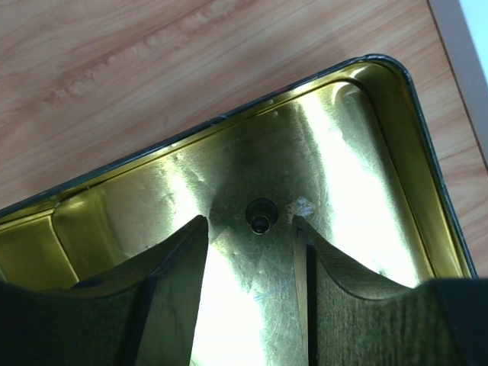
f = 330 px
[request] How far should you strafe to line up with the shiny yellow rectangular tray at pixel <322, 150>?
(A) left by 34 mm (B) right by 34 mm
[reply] (B) right by 34 mm
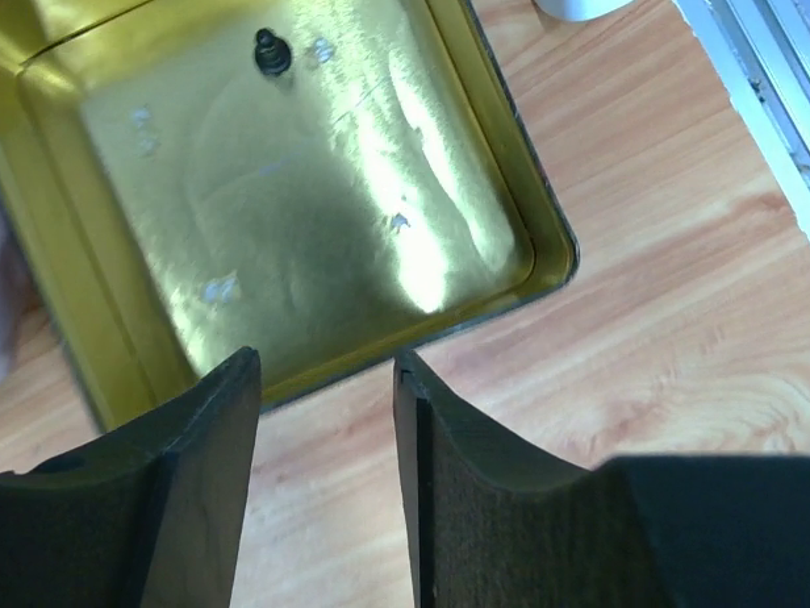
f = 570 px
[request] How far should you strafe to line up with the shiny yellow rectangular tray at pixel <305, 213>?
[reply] Left by 12 mm.
